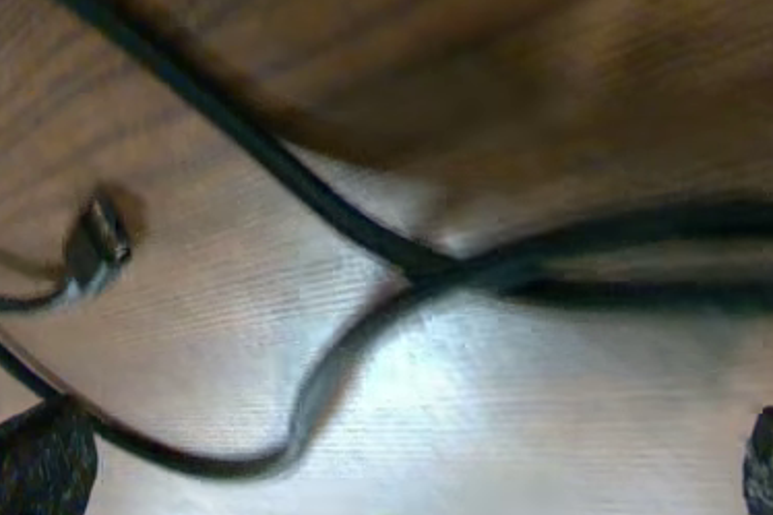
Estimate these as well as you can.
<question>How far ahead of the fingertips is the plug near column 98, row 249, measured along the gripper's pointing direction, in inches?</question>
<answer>2.5in</answer>
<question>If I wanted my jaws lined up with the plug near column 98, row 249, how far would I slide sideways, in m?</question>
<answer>0.077m left</answer>
